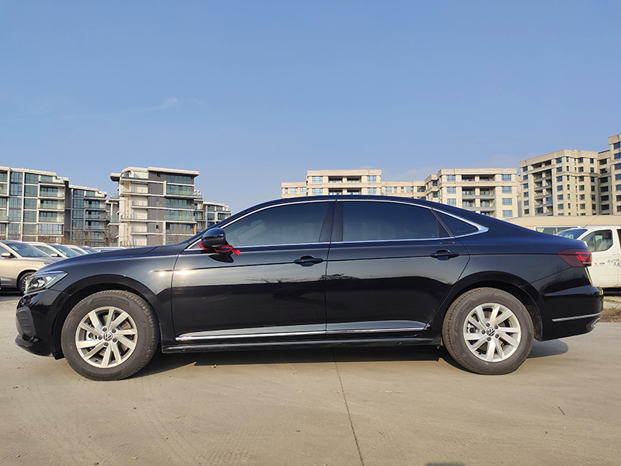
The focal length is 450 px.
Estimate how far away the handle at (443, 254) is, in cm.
341.2
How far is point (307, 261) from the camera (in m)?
3.33
